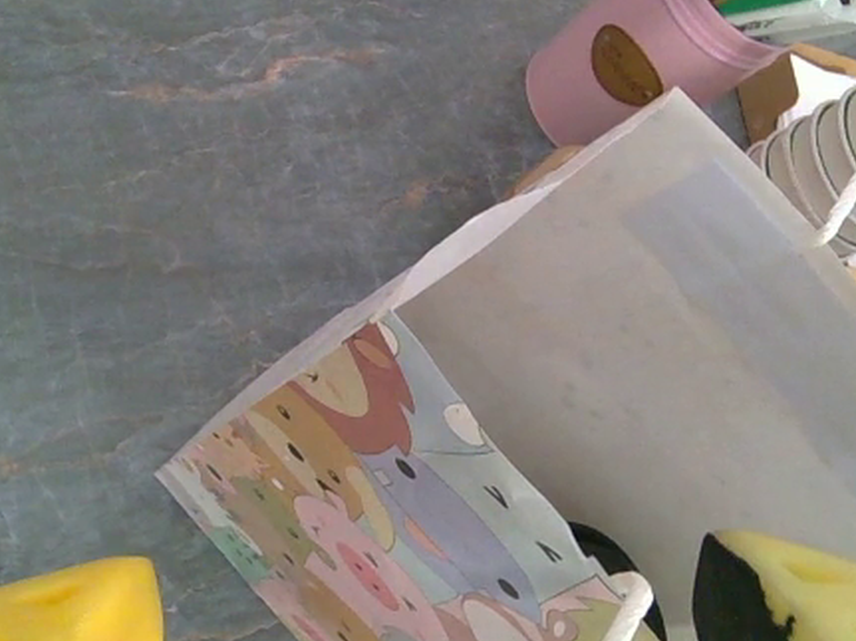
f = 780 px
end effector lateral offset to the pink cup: 5.3 inches to the right
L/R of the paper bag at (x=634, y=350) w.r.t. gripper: right
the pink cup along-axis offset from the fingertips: 16.4 inches
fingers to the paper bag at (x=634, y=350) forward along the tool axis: 6.9 inches
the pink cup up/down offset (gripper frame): 0.2 inches up
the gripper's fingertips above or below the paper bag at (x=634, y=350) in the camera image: below
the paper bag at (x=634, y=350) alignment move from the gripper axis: 3.0 inches to the right, 2.9 inches down
